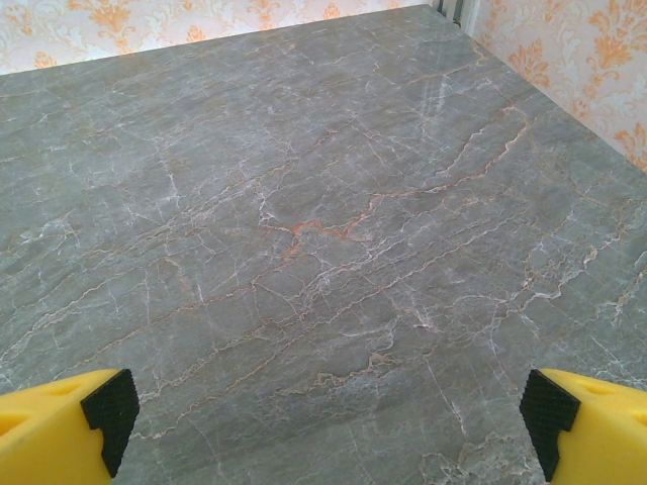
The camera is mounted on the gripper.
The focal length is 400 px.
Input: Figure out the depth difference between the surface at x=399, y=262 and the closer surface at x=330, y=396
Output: The surface at x=399, y=262 sits 41 mm further back.
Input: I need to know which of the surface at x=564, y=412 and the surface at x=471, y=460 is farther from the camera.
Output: My answer is the surface at x=471, y=460.
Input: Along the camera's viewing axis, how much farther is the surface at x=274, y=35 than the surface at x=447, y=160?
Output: Around 127 mm, I think.
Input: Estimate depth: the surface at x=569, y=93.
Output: Somewhere near 336 mm.
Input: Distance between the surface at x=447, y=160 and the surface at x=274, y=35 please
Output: Close to 230 mm.
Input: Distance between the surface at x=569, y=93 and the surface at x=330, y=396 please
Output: Roughly 332 mm.
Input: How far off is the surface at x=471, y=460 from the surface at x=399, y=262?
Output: I get 90 mm.
